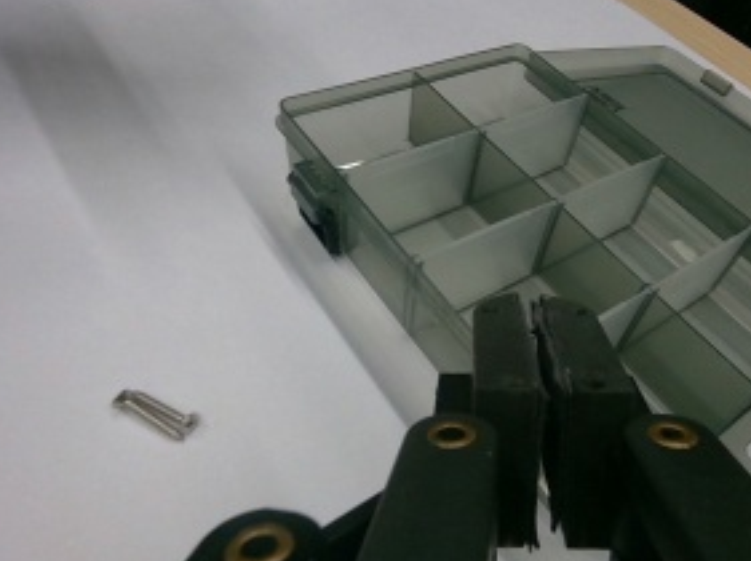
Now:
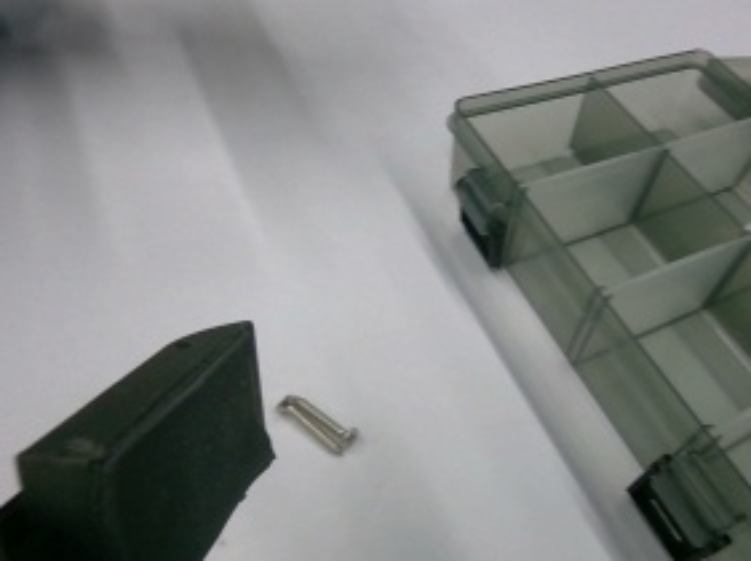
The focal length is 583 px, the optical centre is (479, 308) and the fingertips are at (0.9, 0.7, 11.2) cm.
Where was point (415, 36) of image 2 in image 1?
[256, 45]
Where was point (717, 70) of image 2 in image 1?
[537, 62]
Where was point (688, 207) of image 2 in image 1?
[520, 186]
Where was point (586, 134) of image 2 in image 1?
[422, 128]
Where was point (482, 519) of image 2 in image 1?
[323, 483]
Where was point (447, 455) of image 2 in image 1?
[289, 429]
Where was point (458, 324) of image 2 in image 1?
[300, 309]
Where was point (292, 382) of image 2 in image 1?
[130, 378]
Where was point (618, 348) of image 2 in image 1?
[435, 310]
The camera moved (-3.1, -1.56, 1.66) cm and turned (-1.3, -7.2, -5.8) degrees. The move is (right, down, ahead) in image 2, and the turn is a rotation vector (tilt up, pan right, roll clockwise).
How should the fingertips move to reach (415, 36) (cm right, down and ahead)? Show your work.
Match in image 1: (256, 45)
Lens distortion: small
Without the rotation = (256, 45) rotated by (1.3, 7.2, 5.8) degrees = (362, 22)
Disparity in x = 362 - 415 = -53 px
Pixels from centre = 362 - 479 = -117 px
Depth = (focal length * move right - pixels from centre * move ahead) / disparity = (583 * (-3.1) - (-117) * 1.66) / (-53) = (-1807.3 - (-194.22)) / (-53) = -1613.08 / (-53) = 30.4 cm
Right of the camera = (x - centre x) * depth / focal length = (415 - 479) * 30.4 / 583 = -3.3 cm
Down from the camera = (y - centre y) * depth / focal length = (36 - 308) * 30.4 / 583 = -14.2 cm
From the fingertips = (right, down, depth) - fingertips = (-3.3, -14.2, 30.4) - (0.9, 0.7, 11.2) = (-4.2, -14.9, 19.2) cm
Between the fingers? no
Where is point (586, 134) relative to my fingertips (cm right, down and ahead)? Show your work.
Match in image 1: (422, 128)
Lens distortion: small
Without the rotation = (422, 128) rotated by (1.3, 7.2, 5.8) degrees = (514, 113)
Disparity in x = 514 - 586 = -72 px
Pixels from centre = 514 - 479 = 35 px
Depth = (focal length * move right - pixels from centre * move ahead) / disparity = (583 * (-3.1) - 35 * 1.66) / (-72) = (-1807.3 - 58.1) / (-72) = -1865.4 / (-72) = 25.9 cm
Right of the camera = (x - centre x) * depth / focal length = (586 - 479) * 25.9 / 583 = 4.8 cm
Down from the camera = (y - centre y) * depth / focal length = (134 - 308) * 25.9 / 583 = -7.7 cm
From the fingertips = (right, down, depth) - fingertips = (4.8, -7.7, 25.9) - (0.9, 0.7, 11.2) = (3.9, -8.4, 14.7) cm
Between the fingers? no
